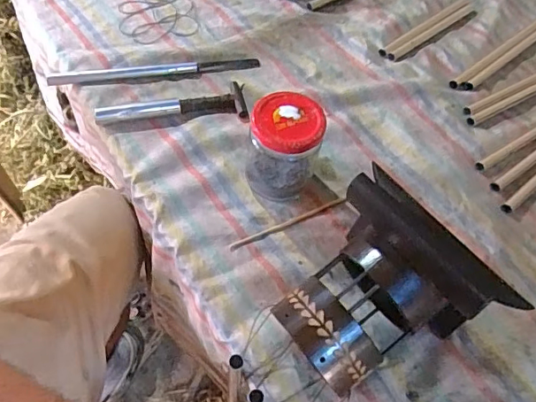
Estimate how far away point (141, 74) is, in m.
0.585
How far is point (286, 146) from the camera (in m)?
0.449
